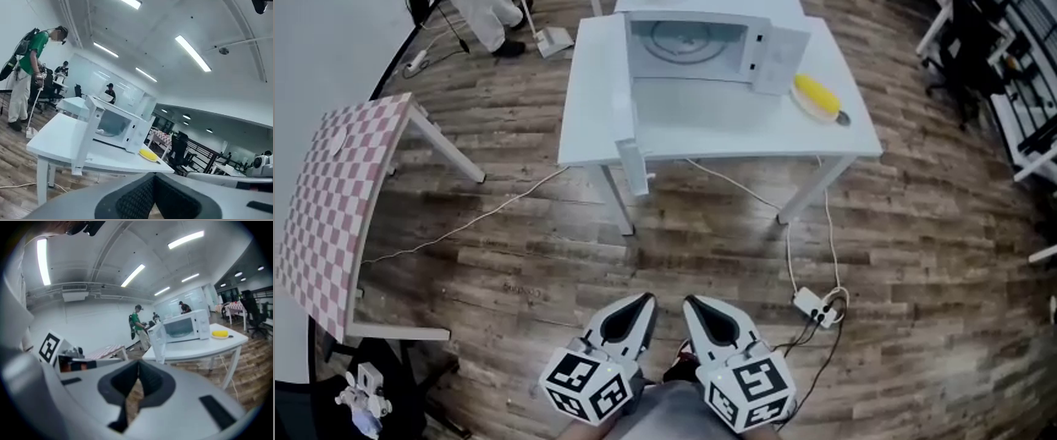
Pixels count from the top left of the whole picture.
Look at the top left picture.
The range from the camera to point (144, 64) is 5.73 metres.
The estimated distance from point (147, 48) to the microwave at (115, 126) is 4.54 metres.
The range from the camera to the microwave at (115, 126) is 0.86 metres.
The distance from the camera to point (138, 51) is 5.00 metres.
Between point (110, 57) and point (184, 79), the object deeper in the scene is point (110, 57).
